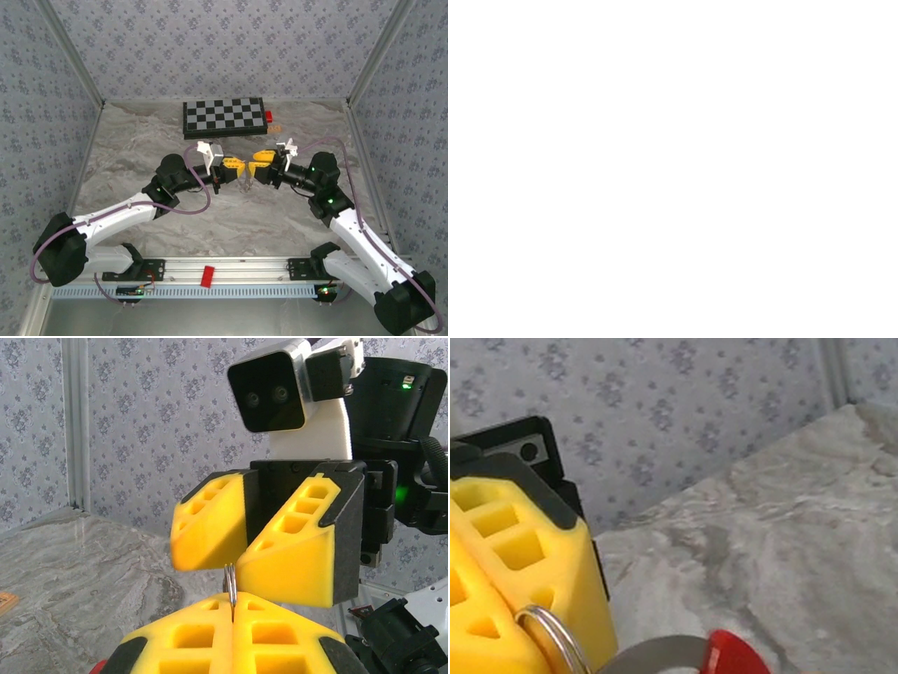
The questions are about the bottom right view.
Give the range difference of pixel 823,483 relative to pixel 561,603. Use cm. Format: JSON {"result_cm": 61.1}
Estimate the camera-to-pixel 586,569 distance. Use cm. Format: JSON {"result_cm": 12.3}
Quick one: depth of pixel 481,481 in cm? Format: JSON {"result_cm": 14.4}
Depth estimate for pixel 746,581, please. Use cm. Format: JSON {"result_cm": 60.6}
